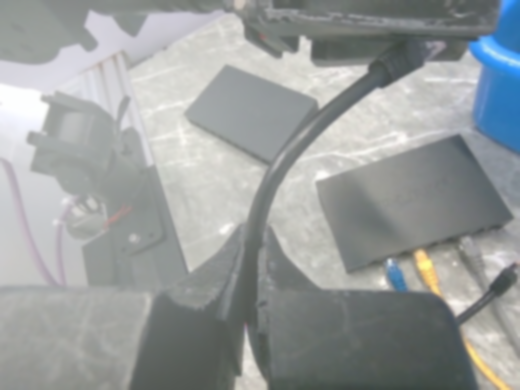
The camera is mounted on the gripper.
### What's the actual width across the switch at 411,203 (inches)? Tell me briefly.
Probably around 3.9 in.

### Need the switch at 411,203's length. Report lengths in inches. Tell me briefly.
It measures roughly 6.2 in.

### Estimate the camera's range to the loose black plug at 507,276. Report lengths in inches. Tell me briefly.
It's roughly 10.7 in from the lens.

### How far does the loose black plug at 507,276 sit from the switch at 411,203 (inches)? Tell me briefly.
roughly 3.9 in

